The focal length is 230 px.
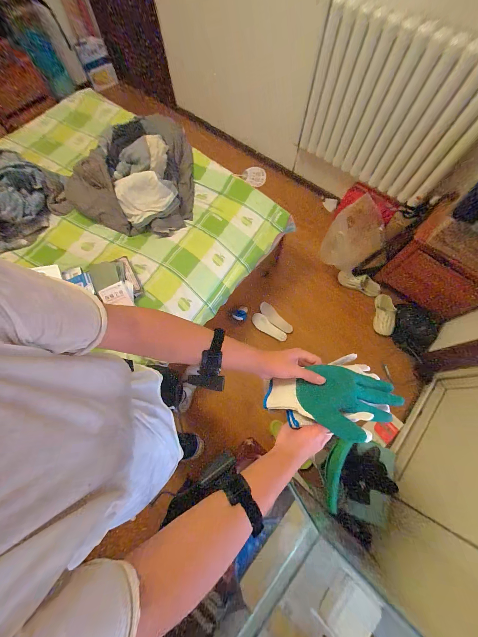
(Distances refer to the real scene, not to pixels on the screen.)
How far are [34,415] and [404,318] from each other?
1.696 meters

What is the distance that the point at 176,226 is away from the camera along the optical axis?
3.898 ft

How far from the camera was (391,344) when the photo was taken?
57.88 inches

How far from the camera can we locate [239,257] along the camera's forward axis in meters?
1.195

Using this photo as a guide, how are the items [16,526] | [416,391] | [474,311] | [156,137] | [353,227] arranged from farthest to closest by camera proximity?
[353,227] > [416,391] > [474,311] > [156,137] > [16,526]

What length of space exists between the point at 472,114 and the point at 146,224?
1.531 m

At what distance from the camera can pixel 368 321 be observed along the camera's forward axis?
1.554 meters

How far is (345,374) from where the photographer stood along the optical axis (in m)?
0.446

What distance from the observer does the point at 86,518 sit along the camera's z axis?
0.939 feet

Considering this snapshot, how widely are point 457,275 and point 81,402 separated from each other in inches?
63.60

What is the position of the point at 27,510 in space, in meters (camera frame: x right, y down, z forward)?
(-0.203, 0.185, 0.223)

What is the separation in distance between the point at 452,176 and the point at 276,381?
4.934ft

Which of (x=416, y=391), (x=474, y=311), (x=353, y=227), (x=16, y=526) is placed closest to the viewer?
(x=16, y=526)

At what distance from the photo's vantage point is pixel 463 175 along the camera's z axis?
114.7 cm

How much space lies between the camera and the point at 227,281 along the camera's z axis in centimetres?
116.1

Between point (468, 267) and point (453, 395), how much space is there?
65.5 cm

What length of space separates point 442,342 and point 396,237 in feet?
2.163

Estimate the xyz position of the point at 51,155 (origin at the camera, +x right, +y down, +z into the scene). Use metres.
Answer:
(-1.039, -0.901, 1.285)

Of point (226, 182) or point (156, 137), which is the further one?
point (226, 182)

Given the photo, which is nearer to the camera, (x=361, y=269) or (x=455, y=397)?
(x=455, y=397)

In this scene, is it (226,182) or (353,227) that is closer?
(226,182)

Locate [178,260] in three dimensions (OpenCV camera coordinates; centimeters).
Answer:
(-30.3, -29.0, 116.5)

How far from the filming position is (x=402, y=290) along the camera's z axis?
140.2 cm
